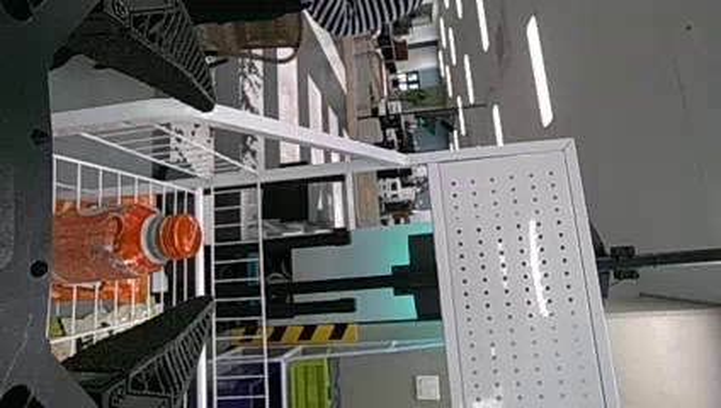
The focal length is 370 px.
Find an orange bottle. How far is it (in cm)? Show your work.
Pixel: (116, 243)
Edge pixels: (123, 207), (129, 278)
Apparent span = √((129 - 123)² + (278 - 207)²) = 71 px
Real span ≈ 5.9 cm
Depth = focal length · real span / apparent span = 370 · 5.9 / 71 = 30.7 cm
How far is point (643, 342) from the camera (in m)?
1.840
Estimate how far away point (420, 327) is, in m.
2.087
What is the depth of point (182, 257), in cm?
30.7
